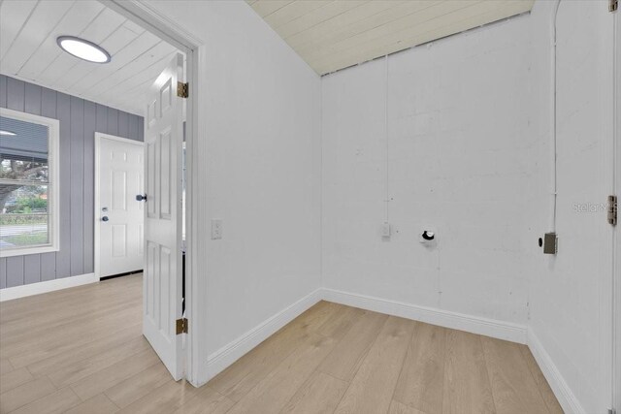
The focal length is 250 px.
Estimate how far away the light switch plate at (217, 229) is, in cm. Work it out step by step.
Edges: (216, 219), (216, 240)
Physical span ≈ 13.1 cm
Apparent span = 240 - 219 = 21 px
Depth = focal length · physical span / apparent span = 250 · 13.1 / 21 = 156.0 cm
